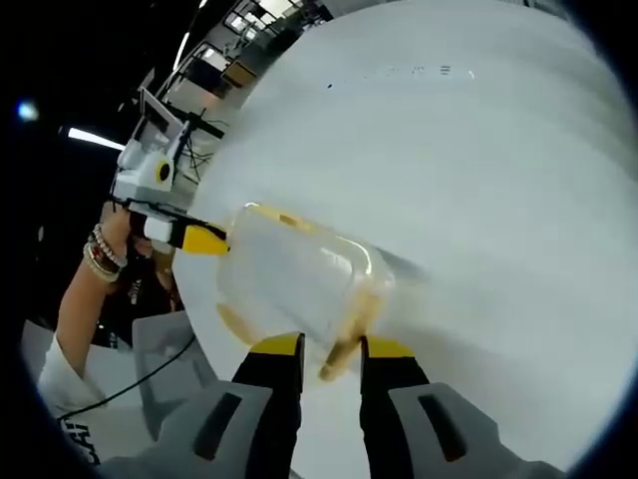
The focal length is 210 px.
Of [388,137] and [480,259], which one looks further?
[388,137]

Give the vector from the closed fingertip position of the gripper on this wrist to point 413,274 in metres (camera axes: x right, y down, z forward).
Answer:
(0.060, -0.029, 0.038)

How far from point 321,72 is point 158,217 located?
429mm

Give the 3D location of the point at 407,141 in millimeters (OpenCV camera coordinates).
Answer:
(86, -109, 197)

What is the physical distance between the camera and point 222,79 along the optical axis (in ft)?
11.462

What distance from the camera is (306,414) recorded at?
0.597ft

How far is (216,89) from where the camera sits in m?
3.743

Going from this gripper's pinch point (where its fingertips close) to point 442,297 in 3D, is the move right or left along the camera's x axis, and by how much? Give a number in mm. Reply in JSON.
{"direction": "right", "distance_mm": 79}

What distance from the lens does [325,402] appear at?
0.575 feet

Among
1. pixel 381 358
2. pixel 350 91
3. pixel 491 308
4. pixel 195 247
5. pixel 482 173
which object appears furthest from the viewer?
pixel 350 91

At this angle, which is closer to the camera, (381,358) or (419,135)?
(381,358)

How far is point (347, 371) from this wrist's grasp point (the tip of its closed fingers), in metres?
0.082

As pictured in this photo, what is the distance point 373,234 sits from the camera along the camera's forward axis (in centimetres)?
19.7

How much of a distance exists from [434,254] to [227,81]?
569.7 cm

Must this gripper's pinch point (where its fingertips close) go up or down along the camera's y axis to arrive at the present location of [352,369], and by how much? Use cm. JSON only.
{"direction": "down", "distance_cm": 6.3}

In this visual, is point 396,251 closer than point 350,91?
Yes

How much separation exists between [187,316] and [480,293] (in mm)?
599

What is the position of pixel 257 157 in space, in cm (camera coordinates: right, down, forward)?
(-14.0, -17.2, 38.5)

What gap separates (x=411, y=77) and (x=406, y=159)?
0.153 meters

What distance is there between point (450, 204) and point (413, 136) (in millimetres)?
89

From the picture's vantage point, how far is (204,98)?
3753 mm

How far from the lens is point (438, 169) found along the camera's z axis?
0.560ft

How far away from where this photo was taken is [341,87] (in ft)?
0.958

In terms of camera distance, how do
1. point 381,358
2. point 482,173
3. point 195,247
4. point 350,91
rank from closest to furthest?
point 381,358, point 482,173, point 195,247, point 350,91

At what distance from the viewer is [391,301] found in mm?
170

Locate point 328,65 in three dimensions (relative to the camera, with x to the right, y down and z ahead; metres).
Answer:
(0.003, -0.397, 0.350)

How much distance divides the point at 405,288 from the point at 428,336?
4.6 centimetres
